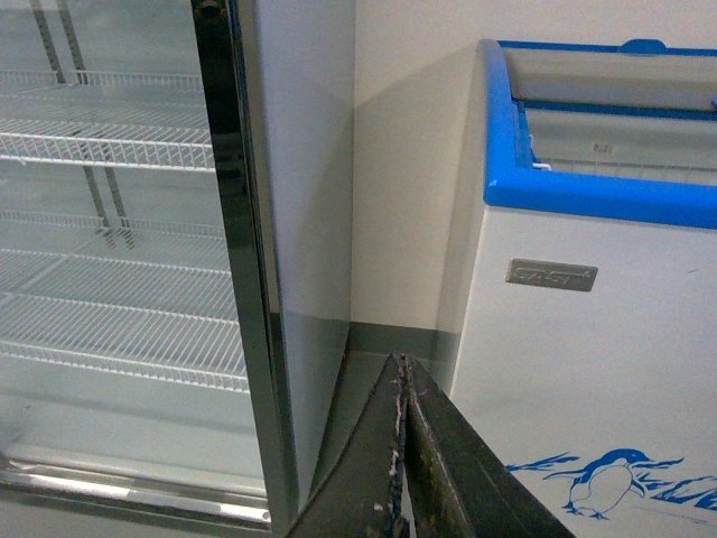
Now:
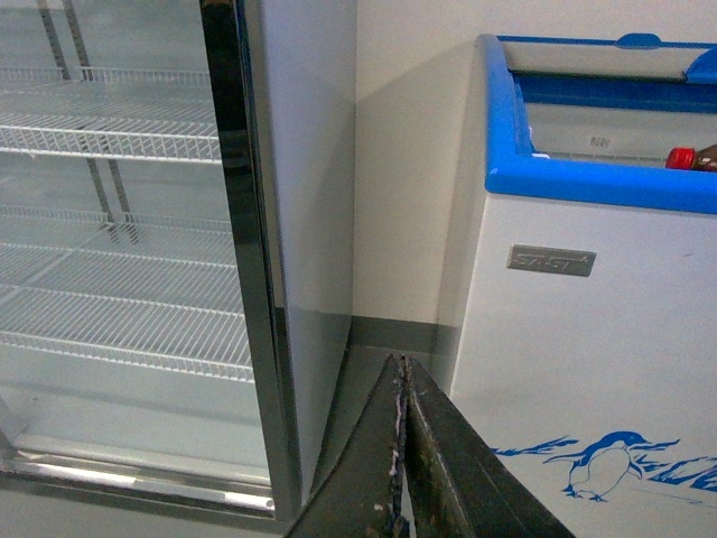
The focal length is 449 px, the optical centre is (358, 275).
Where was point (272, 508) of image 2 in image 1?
[268, 520]
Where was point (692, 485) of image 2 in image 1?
[696, 505]
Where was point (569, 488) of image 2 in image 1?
[569, 504]
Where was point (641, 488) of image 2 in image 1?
[643, 506]
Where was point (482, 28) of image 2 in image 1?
[483, 32]
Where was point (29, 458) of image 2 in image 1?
[21, 469]
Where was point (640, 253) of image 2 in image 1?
[644, 268]
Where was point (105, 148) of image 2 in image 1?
[98, 155]
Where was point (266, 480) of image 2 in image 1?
[262, 491]
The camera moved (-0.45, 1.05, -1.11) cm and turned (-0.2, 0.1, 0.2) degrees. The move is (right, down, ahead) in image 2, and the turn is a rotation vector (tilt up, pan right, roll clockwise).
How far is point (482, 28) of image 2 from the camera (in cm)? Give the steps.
In image 1: (483, 32)
Lens distortion: small
Without the rotation = (483, 32) rotated by (0.2, -0.1, -0.2) degrees = (482, 30)
Parallax in y = 30 - 28 = 2 px, too small to triangulate
Depth by eye ≈ 72.5 cm
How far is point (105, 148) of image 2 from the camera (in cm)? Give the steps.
In image 1: (98, 155)
Lens distortion: small
Without the rotation = (98, 155) rotated by (0.2, -0.1, -0.2) degrees = (96, 154)
Parallax in x = 96 - 105 = -9 px, too small to triangulate
Depth by eye ≈ 50.2 cm
